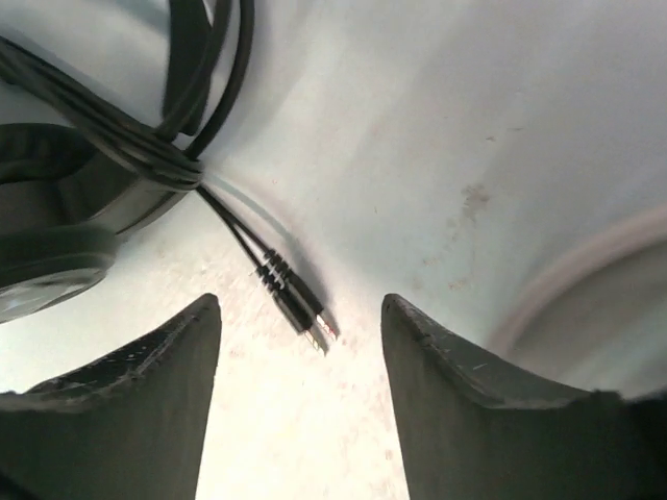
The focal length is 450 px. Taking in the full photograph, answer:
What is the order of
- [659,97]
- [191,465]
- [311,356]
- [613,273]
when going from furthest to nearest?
[311,356], [659,97], [613,273], [191,465]

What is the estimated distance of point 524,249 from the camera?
0.178 meters

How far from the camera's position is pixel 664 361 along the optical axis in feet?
0.560

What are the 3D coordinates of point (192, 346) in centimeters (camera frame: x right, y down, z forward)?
(-3.5, 2.4, 10.8)

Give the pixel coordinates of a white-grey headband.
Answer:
(598,250)

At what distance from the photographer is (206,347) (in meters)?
0.124

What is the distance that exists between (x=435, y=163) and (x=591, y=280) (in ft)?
0.246

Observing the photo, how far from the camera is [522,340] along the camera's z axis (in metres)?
0.142

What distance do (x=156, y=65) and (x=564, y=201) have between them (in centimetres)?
18.5

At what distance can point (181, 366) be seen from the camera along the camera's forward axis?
0.099 m

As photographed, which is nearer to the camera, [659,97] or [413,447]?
[413,447]

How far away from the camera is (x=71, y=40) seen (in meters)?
0.213

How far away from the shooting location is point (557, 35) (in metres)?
0.169

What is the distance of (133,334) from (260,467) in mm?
90

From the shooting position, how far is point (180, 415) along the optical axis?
0.098m

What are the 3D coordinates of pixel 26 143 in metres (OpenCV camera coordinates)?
(-0.106, -0.037, 0.146)

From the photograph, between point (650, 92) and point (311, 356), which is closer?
point (650, 92)

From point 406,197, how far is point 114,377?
0.442ft
